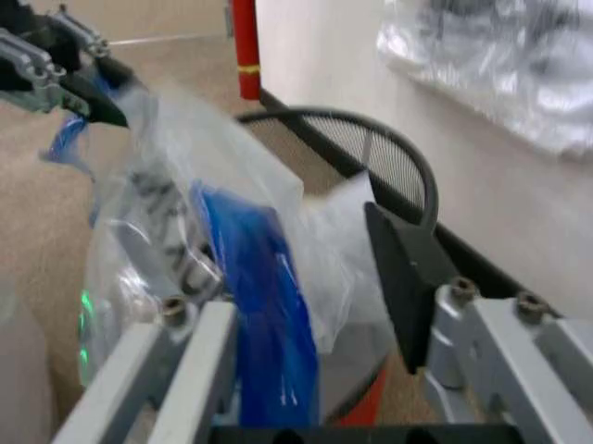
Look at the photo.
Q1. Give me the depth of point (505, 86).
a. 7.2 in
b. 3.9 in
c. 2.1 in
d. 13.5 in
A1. d

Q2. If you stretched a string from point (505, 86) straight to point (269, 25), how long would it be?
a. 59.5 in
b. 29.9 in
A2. b

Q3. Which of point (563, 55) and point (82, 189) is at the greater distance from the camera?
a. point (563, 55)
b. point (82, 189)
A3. b

